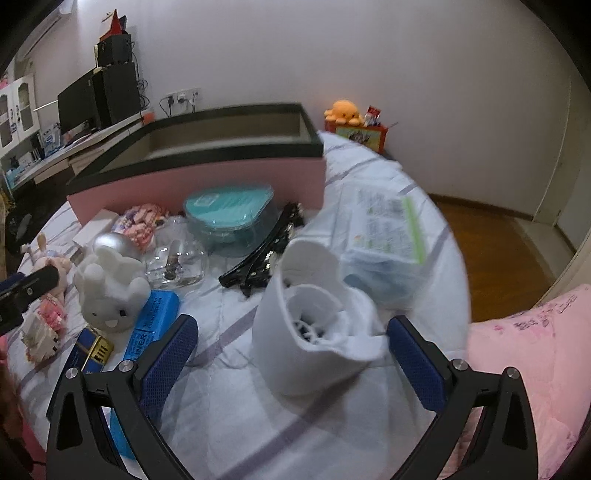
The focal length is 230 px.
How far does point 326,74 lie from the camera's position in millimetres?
971

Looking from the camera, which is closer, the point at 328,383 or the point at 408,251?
the point at 328,383

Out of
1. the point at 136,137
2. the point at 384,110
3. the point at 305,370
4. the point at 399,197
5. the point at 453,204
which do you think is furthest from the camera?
the point at 453,204

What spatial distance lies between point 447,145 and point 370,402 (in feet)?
5.783

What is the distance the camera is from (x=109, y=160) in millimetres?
224

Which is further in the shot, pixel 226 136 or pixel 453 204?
pixel 453 204

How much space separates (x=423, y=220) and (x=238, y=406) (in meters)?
0.201

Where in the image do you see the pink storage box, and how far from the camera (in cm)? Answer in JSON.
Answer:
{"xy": [207, 181], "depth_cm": 16.5}

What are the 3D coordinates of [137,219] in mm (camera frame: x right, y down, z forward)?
(-124, -27, 152)

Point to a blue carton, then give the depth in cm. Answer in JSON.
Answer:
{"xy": [148, 325], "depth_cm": 10.3}

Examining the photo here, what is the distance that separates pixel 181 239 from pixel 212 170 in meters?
0.057

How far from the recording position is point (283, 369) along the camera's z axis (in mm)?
79

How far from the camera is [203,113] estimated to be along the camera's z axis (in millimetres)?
310

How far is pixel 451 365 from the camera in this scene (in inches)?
2.39

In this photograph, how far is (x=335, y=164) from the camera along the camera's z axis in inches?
10.16

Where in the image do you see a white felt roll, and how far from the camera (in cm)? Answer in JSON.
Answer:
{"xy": [314, 325], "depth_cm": 9.5}

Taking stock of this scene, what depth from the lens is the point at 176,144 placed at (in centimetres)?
33.3

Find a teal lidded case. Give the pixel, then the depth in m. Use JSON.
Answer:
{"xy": [231, 218], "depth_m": 0.137}

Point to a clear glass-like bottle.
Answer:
(177, 262)

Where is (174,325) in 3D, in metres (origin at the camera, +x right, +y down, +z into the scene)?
(-0.052, 0.032, 0.089)

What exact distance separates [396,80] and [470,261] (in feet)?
3.911

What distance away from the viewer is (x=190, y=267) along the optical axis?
143 mm
